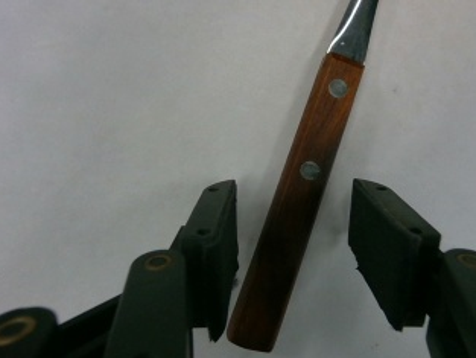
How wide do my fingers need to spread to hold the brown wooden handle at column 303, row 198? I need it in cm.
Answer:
approx. 1.5 cm
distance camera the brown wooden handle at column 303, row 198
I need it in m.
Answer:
approx. 0.105 m
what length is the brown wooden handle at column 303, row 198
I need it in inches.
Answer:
approx. 3.8 in
